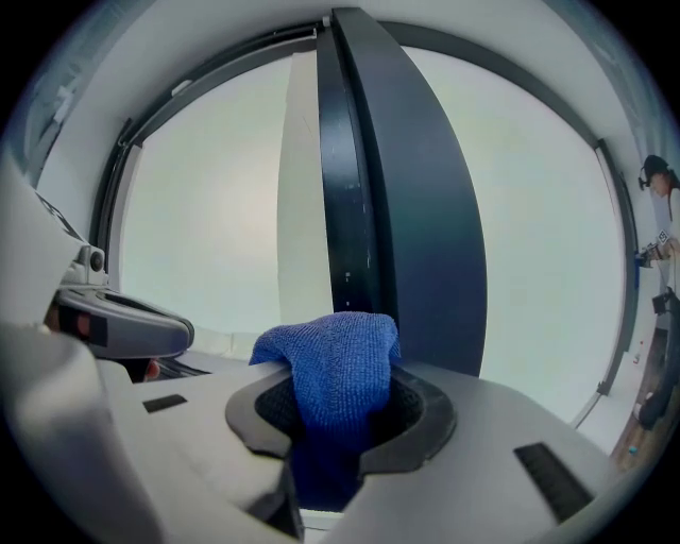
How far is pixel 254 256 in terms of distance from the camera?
0.749ft

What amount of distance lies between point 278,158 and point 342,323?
0.282 metres

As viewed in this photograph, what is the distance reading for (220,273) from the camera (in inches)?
9.16

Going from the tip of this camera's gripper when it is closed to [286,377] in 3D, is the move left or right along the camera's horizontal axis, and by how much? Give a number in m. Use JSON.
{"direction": "left", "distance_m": 0.019}

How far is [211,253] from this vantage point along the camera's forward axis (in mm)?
234

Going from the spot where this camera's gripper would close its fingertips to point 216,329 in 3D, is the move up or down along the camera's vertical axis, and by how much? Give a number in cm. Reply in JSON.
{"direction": "down", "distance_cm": 4.9}

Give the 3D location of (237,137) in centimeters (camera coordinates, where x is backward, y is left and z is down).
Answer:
(-23.5, 21.1, -27.5)

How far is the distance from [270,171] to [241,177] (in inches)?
2.27

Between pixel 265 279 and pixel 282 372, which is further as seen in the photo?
pixel 265 279

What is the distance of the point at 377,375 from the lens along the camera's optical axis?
67 mm

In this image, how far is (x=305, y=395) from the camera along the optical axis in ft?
0.217

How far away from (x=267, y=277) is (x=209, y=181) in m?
0.239

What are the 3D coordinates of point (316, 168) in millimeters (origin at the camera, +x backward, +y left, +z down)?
(-221, 38, -161)

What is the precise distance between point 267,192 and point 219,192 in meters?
0.107

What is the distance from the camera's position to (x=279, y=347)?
0.076 meters

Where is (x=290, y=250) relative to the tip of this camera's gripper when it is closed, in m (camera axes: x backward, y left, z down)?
(-0.117, 0.065, -0.085)

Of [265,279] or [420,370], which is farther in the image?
[265,279]

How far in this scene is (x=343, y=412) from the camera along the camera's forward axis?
61 mm

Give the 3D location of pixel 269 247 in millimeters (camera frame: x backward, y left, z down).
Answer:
(-227, 107, -38)

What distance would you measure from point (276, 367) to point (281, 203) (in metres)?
0.225

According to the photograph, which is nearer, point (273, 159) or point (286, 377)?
point (286, 377)

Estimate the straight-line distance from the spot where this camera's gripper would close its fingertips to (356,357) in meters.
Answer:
0.041

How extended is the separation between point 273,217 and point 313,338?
0.210 m

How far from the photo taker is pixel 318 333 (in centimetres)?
7.9

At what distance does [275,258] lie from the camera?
22.6 centimetres
